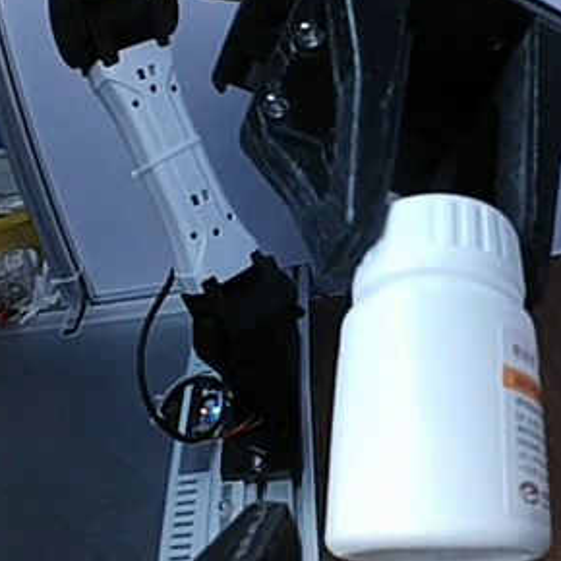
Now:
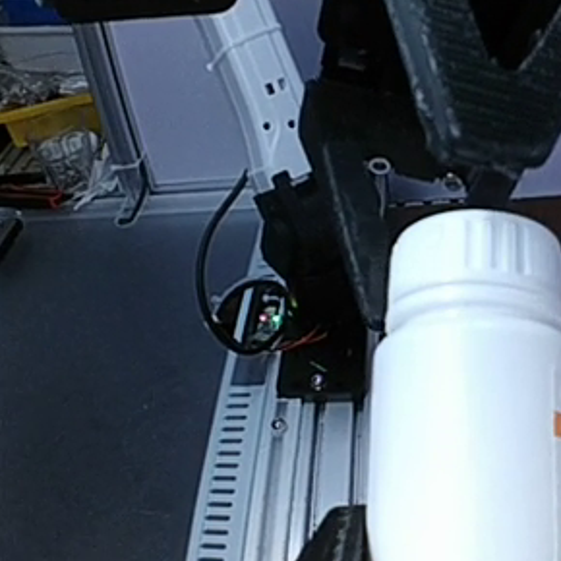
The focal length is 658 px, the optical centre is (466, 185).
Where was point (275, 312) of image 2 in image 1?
[215, 404]
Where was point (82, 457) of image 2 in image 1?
[47, 550]
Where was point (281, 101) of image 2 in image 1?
[206, 211]
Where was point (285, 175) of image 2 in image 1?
[213, 280]
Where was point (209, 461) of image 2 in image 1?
[165, 544]
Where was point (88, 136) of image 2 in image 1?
[28, 253]
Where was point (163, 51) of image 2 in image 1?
[91, 168]
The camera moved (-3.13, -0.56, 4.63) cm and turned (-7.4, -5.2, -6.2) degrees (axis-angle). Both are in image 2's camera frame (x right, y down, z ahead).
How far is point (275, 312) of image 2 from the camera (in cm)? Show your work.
Same point in image 1: (215, 404)
Lens distortion: too large to triangulate
Estimated depth ≈ 55.8 cm
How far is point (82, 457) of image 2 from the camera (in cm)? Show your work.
Same point in image 1: (47, 550)
Lens distortion: too large to triangulate
Estimated depth ≈ 41.9 cm
